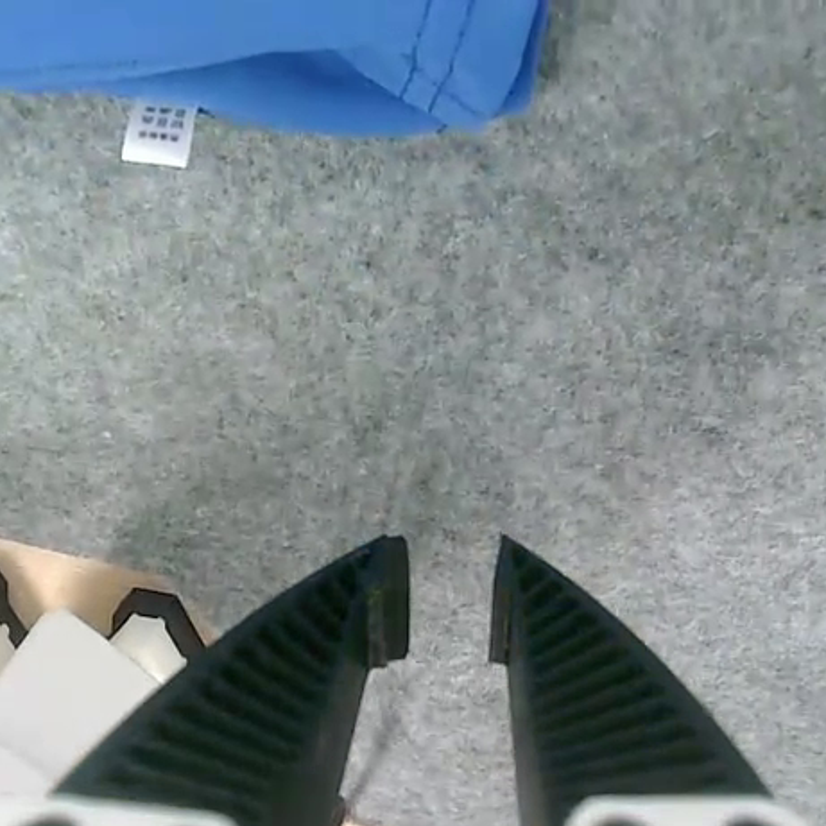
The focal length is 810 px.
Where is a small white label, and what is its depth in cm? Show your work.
Location: (158, 128)
Edge pixels: (124, 131), (190, 138)
Size in the image = √((190 − 124)² + (138 − 131)²) = 66 px
Physical size ≈ 1.6 cm
Depth = focal length × physical size ÷ size in the image = 810 × 1.6 ÷ 66 = 19.6 cm
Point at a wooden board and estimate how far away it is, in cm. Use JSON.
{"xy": [42, 577], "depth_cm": 24.9}
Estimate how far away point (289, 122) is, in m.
0.17
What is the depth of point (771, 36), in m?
0.18
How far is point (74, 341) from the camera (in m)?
0.22
